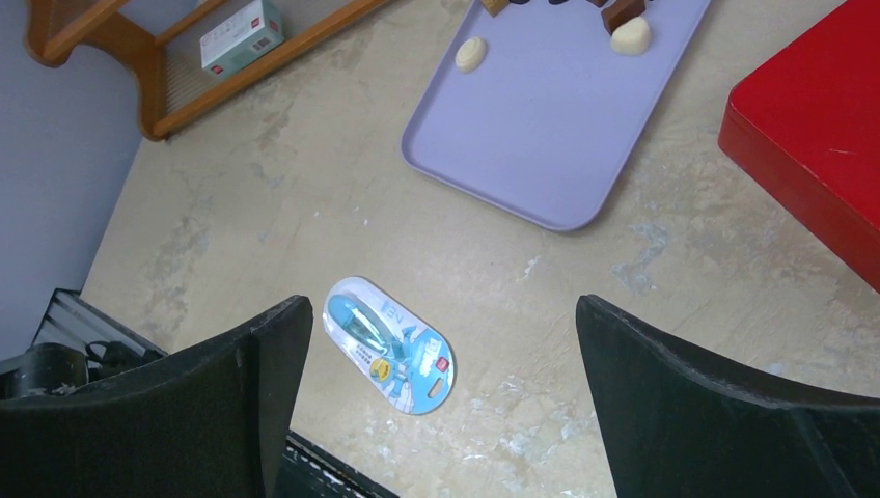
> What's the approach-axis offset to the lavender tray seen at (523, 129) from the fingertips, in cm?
27.7 cm
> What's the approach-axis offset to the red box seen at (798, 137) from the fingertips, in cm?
14.5 cm
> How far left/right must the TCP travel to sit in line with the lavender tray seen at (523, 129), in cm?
7.2 cm right
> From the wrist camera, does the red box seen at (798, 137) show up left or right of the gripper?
right
